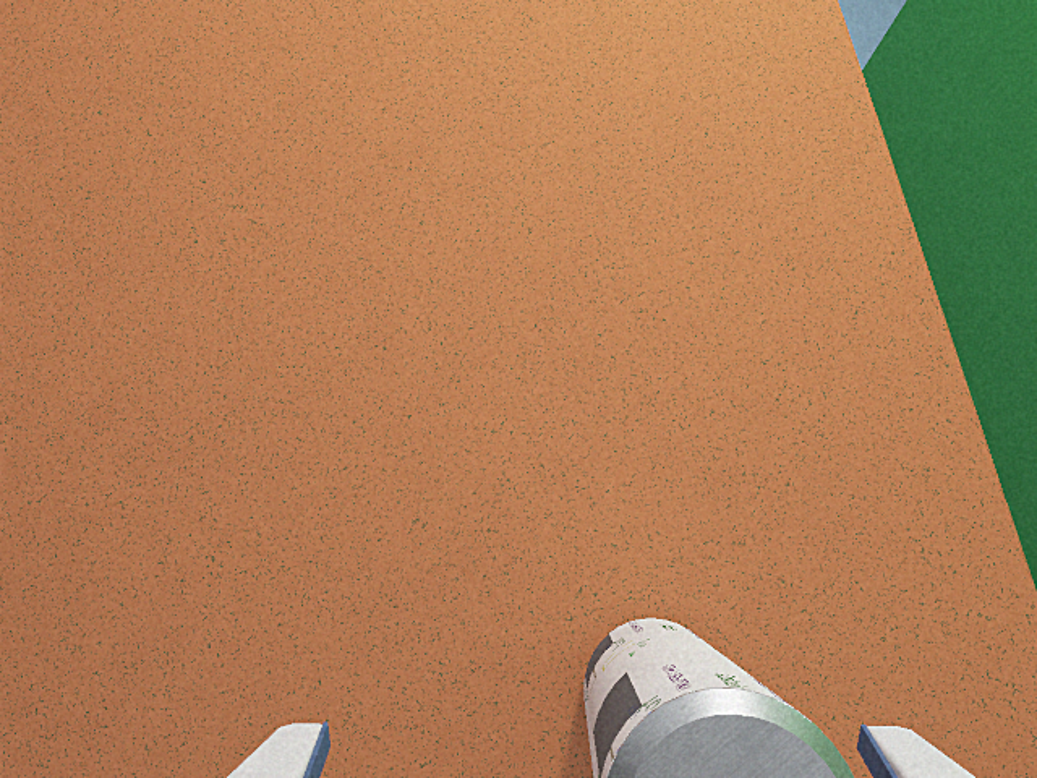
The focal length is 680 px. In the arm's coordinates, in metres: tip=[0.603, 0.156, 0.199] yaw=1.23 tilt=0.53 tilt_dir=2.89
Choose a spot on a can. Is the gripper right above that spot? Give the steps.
Can: at (692, 713)
Where the gripper would land: (575, 614)
Error right in the image ≈ 0.021 m
Error up in the image ≈ -0.005 m
Image right, in the arm's axes = (cos(yaw), sin(yaw)) = (cos(1.23), sin(1.23)) = (0.334, 0.942)
Image up, in the arm's axes = (-sin(yaw), cos(yaw)) = (-0.942, 0.334)
Move = error right × image right + error up × image up = 0.021 × (0.334, 0.942) + (-0.005) × (-0.942, 0.334) = (0.012, 0.018) m
Target = tip + move = (0.603, 0.156) + (0.012, 0.018) = (0.615, 0.174) m
Distance to move = √(0.012² + 0.018²) = 0.022 m
Lined up (within 0.02 m)? 0.022 ≥ 0.02, so no
